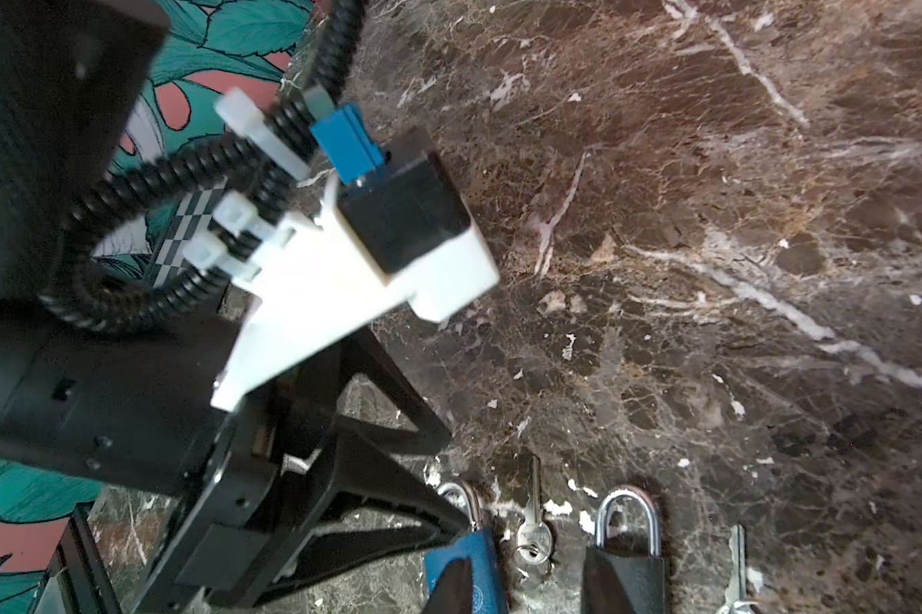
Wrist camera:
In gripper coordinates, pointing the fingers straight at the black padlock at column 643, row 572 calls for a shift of 4.6 cm right and 6.5 cm down.
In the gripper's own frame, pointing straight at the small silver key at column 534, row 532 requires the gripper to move down.
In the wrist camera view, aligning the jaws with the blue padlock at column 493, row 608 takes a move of 1.1 cm left and 10.5 cm down.
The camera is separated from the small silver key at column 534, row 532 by 20.6 cm.
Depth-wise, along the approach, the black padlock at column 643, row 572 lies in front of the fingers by 4.9 cm.
